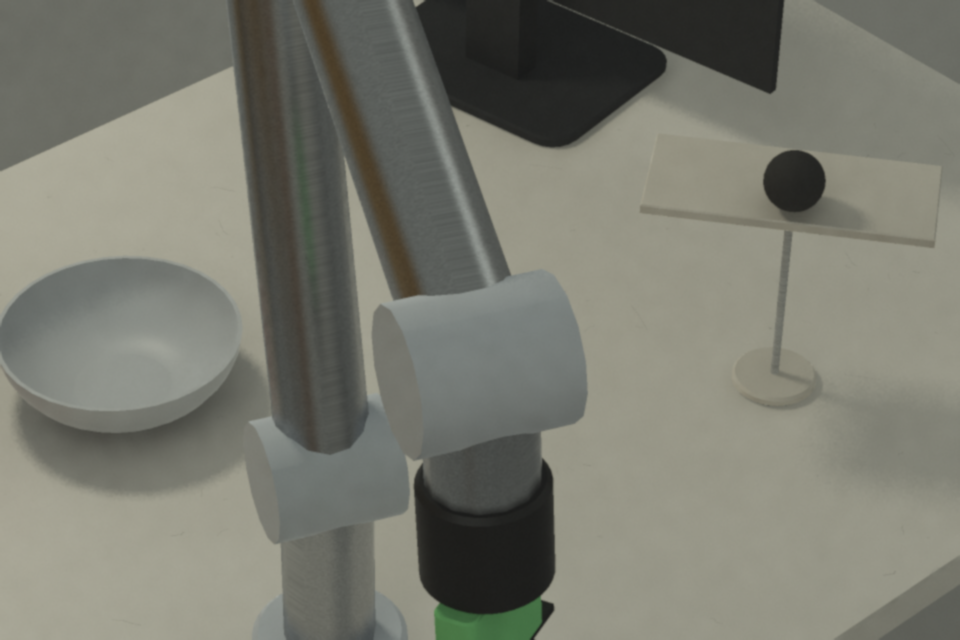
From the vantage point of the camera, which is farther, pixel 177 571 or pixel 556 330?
pixel 177 571

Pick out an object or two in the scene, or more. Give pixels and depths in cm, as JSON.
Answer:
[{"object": "bowl", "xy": [119, 342], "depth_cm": 220.1}]

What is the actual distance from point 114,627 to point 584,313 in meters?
0.468

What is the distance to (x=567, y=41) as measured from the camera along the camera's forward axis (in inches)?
99.03

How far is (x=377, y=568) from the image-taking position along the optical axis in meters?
2.025

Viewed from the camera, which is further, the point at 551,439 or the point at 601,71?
the point at 601,71

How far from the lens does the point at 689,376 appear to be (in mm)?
2189

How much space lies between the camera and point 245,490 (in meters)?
2.084

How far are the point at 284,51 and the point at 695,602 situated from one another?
0.530 meters

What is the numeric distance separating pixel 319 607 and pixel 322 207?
0.927 feet

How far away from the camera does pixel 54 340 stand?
7.170ft

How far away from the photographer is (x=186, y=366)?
2180 mm

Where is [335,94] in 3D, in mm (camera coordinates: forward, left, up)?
(1496, 73, 113)

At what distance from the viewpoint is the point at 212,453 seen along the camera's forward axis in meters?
2.114

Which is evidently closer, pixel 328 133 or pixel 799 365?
pixel 328 133

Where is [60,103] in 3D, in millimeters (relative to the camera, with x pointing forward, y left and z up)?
(2646, 373, 192)

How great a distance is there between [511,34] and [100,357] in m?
0.477

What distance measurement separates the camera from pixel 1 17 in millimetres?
2550
